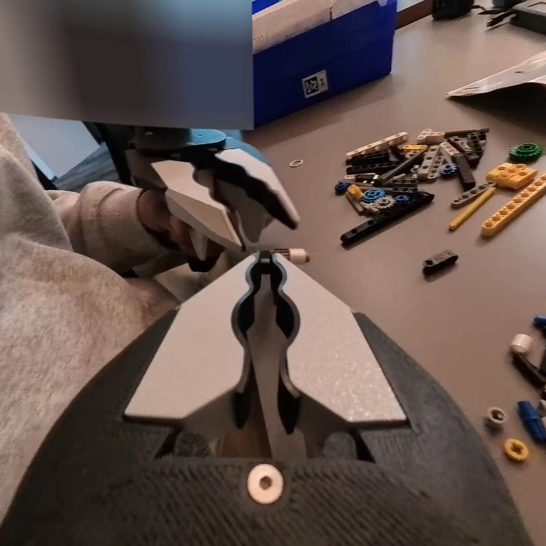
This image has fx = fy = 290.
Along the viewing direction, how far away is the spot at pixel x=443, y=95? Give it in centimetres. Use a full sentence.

The camera sees the spot at pixel x=443, y=95 at a depth of 39.6 centimetres.

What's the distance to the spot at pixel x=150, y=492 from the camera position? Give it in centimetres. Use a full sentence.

The distance from the camera to the spot at pixel x=150, y=492 is 4.7 centimetres.

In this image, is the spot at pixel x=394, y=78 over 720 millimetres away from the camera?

No.

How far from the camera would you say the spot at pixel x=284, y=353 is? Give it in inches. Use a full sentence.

Relative to the camera, the spot at pixel x=284, y=353 sits at a depth of 3.1 inches.

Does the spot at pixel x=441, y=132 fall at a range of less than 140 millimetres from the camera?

No.

